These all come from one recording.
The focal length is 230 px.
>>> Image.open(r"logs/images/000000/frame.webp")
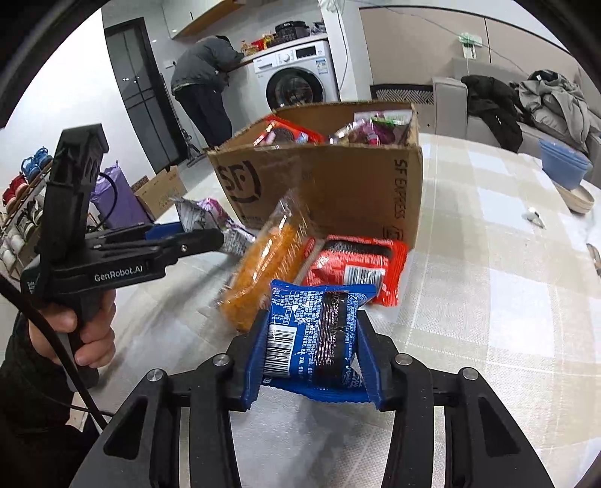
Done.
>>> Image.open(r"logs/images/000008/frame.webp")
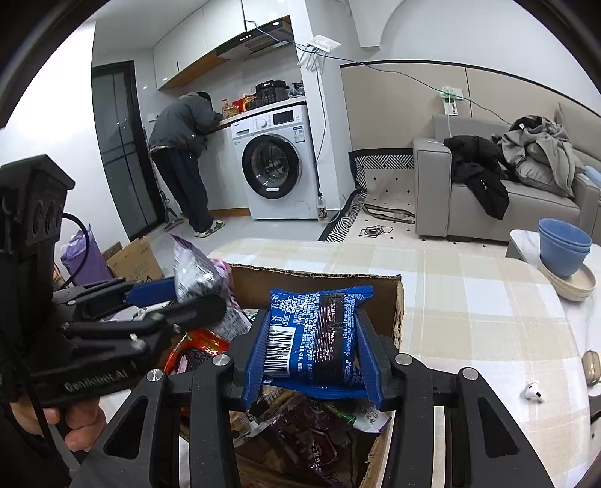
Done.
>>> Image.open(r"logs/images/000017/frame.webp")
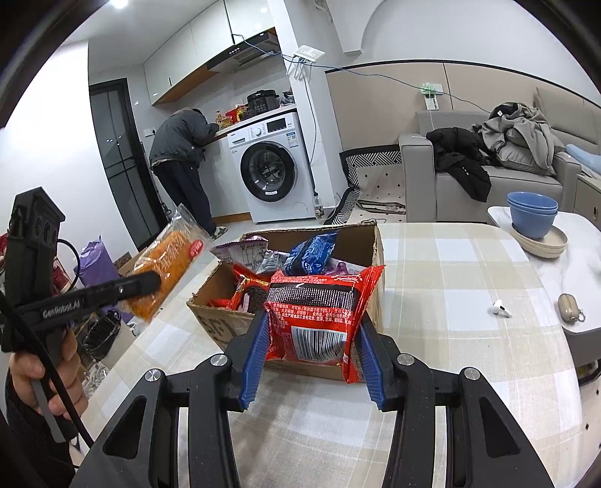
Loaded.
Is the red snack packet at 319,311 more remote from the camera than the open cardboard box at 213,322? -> no
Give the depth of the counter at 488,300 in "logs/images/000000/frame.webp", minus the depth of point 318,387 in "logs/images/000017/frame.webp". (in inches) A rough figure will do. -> -3 inches
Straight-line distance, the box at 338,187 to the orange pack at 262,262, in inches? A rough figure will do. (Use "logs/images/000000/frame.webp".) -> ~4 inches
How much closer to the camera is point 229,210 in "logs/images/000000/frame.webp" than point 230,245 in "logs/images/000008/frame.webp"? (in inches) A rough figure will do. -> 9 inches
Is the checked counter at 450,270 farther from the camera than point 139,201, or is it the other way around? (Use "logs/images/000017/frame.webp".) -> point 139,201
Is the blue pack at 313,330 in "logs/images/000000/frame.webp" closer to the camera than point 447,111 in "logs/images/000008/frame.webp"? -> yes
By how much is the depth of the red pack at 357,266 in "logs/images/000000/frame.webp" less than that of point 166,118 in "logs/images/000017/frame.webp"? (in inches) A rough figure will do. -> 78 inches
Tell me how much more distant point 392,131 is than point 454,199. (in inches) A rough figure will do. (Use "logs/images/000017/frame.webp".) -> ~23 inches
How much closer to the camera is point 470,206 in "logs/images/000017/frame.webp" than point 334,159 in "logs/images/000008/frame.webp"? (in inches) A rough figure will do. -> 19 inches
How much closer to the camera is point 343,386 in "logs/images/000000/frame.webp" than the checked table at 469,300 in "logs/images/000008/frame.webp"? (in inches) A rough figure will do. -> 7 inches
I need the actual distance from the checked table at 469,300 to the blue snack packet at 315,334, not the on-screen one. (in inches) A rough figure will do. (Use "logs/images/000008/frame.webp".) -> ~11 inches
